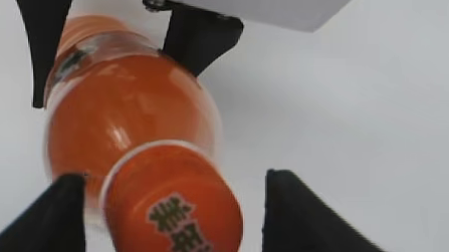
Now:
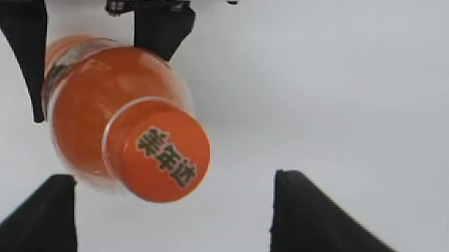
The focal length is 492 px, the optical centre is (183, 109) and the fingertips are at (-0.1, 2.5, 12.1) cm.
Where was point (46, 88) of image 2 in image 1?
[54, 75]
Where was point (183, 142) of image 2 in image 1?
[209, 218]
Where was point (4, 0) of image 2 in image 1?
out of view
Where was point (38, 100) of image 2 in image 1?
[42, 85]
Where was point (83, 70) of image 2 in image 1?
[102, 74]
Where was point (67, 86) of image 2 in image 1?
[78, 88]
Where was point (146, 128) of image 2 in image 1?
[166, 194]
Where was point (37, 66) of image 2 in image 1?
[49, 52]
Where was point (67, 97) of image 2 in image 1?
[75, 101]
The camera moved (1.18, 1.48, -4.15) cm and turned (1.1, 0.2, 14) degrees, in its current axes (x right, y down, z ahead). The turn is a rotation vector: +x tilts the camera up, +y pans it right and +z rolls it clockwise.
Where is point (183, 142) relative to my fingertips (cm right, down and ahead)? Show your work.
In image 1: (209, 218)
Lens distortion: small
Without the rotation = (209, 218) rotated by (-1.1, -0.2, -14) degrees = (234, 218)
Shift in y = 218 − 142 = 76 px
Pixels from centre = 218 − 109 = 109 px
Depth = (focal length × move down − pixels from centre × move ahead) ÷ shift = (492 × 1.48 − 109 × (-4.15)) ÷ 76 = (728.16 − (-452.35)) ÷ 76 = 1180.51 ÷ 76 = 15.5 cm
Right of the camera = (x − centre x) × depth ÷ focal length = (183 − 183) × 15.5 ÷ 492 = 0.0 cm
Down from the camera = (y − centre y) × depth ÷ focal length = (142 − 109) × 15.5 ÷ 492 = 1.0 cm
From the fingertips = (right, down, depth) − fingertips = (0.0, 1.0, 15.5) − (-0.1, 2.5, 12.1) = (0.1, -1.5, 3.4) cm
Would the fingertips close on that exact spot? no
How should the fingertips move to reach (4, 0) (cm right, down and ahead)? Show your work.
In image 1: out of view, so can't triangulate
Estimated depth ≈ 25.1 cm
Right of the camera = (x − centre x) × depth ÷ focal length = (4 − 183) × 25.1 ÷ 492 = -9.1 cm
Down from the camera = (y − centre y) × depth ÷ focal length = (0 − 109) × 25.1 ÷ 492 = -5.6 cm
From the fingertips = (right, down, depth) − fingertips = (-9.1, -5.6, 25.1) − (-0.1, 2.5, 12.1) = (-9.0, -8.1, 13.0) cm
Would the fingertips close on that exact spot? no
